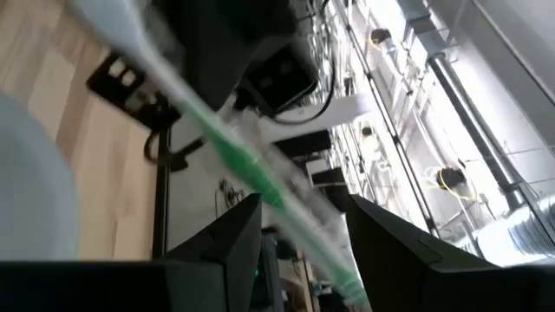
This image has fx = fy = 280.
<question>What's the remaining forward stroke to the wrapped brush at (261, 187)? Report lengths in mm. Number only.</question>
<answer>7</answer>
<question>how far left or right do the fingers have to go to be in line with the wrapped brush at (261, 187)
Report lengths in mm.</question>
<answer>17 to the left</answer>
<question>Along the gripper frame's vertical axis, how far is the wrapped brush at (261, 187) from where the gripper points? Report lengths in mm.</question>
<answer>4 up</answer>
